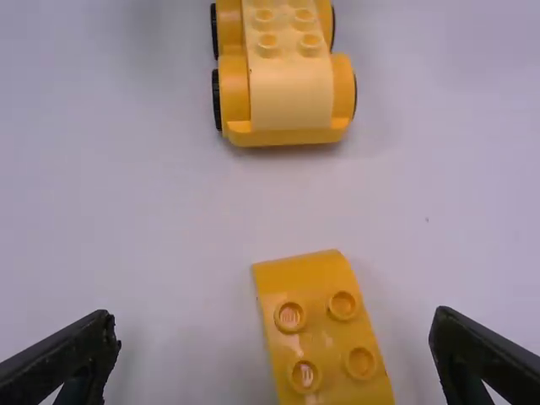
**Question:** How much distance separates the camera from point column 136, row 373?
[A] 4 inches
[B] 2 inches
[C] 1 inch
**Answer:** [A] 4 inches

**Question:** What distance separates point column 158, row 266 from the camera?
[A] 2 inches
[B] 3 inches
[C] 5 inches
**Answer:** [C] 5 inches

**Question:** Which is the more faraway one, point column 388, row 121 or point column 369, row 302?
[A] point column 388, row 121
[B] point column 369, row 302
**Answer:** [A] point column 388, row 121

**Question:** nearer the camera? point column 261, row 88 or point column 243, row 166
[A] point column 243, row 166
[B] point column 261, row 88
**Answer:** [B] point column 261, row 88

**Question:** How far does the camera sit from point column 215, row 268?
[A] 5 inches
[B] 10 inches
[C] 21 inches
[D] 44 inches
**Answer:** [A] 5 inches

